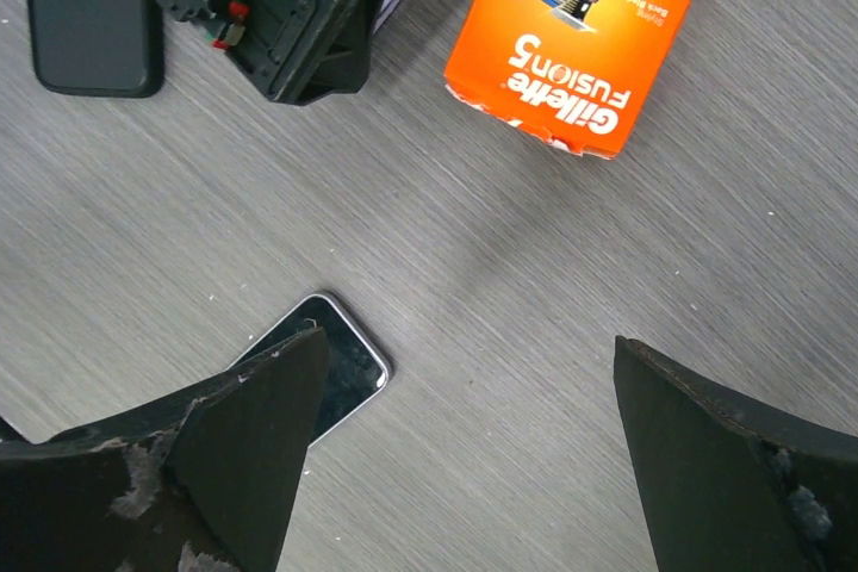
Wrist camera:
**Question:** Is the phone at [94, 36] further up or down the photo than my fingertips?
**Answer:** up

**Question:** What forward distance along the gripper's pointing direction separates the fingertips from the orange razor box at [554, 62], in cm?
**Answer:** 17.1 cm

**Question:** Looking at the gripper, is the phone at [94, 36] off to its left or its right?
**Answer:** left

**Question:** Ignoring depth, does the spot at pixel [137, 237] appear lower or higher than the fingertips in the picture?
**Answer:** higher

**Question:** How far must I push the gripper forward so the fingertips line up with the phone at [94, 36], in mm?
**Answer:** 215 mm

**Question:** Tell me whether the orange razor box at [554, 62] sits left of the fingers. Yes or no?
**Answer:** no

